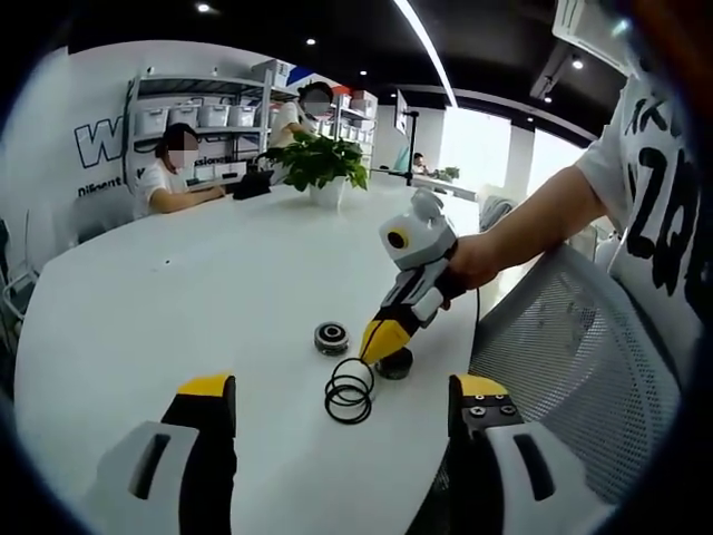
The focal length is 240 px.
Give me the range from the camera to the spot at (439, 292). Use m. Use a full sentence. The spot at (439, 292) sits 0.223 m from the camera.
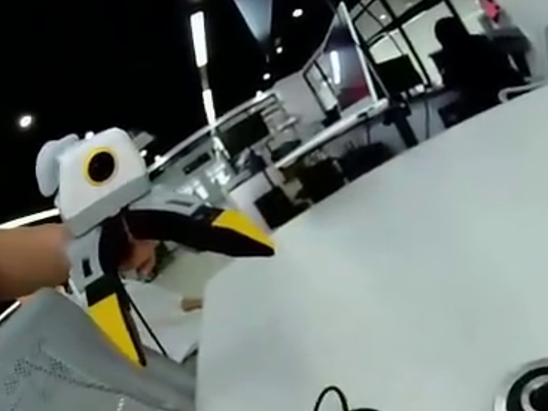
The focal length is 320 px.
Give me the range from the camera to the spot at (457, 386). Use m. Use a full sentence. The spot at (457, 386) sits 0.108 m from the camera.
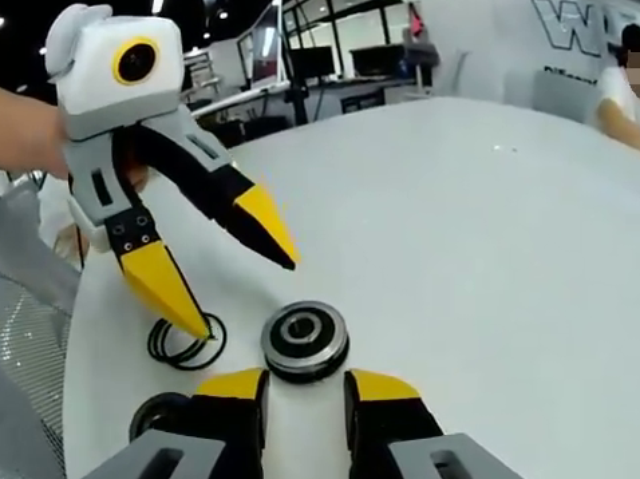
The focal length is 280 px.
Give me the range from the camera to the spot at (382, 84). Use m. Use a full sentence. The spot at (382, 84) sits 1.651 m from the camera.
